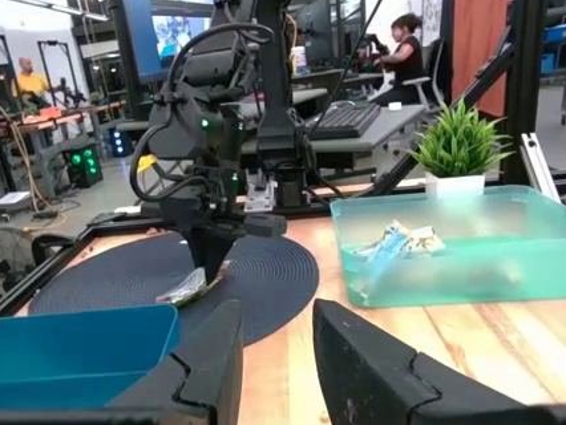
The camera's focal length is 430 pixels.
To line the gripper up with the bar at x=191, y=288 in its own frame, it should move 6cm left and 18cm down.
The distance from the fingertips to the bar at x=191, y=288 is 42cm.
